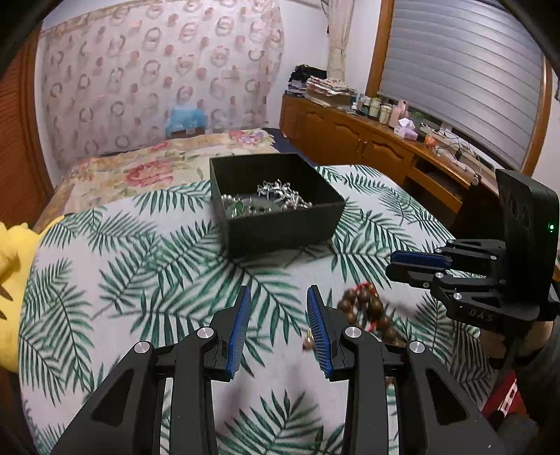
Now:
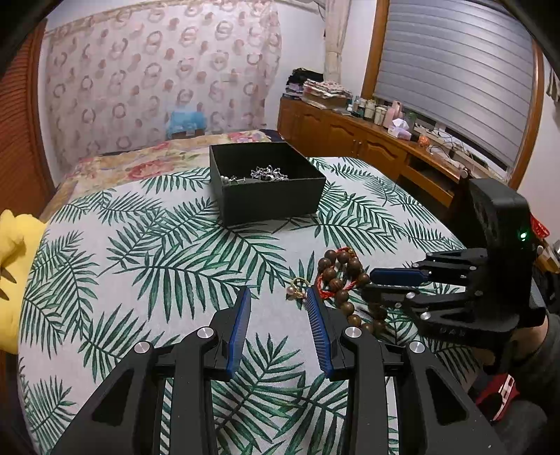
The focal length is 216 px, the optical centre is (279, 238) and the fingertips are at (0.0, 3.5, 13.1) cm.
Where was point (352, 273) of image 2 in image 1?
[373, 313]
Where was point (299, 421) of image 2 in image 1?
out of view
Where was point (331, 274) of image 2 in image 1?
[352, 320]
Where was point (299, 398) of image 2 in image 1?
[316, 451]
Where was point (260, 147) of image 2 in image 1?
[267, 159]
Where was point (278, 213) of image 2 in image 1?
[290, 241]
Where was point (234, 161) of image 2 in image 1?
[237, 177]
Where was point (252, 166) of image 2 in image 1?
[258, 181]
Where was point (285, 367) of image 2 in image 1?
[303, 423]
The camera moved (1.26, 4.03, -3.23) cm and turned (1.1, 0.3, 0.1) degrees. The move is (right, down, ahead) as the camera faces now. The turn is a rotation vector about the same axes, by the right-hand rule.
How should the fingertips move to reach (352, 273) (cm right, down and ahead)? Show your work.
In image 1: (373, 313)
Lens distortion: too large to triangulate
Depth by eye ≈ 21.4 cm
Right of the camera ≈ 7.6 cm
Down from the camera ≈ 3.6 cm
Offset = (right, down, depth) − fingertips = (7.6, 3.6, 21.4) − (0.0, 3.5, 13.1) = (7.6, 0.1, 8.3) cm
Between the fingers? no
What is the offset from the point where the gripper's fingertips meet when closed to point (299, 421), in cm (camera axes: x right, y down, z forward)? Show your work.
In image 1: out of view, so can't triangulate
Depth by eye ≈ 11.4 cm
Right of the camera ≈ 1.4 cm
Down from the camera ≈ 13.2 cm
Offset = (right, down, depth) − fingertips = (1.4, 13.2, 11.4) − (0.0, 3.5, 13.1) = (1.4, 9.7, -1.7) cm
Between the fingers? no
